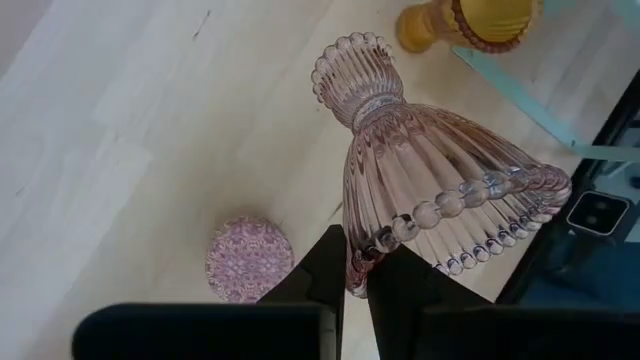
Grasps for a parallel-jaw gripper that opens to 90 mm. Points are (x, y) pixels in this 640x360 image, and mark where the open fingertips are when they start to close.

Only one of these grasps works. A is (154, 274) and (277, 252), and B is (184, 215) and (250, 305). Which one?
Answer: B

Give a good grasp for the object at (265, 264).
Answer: [[191, 260], [296, 229]]

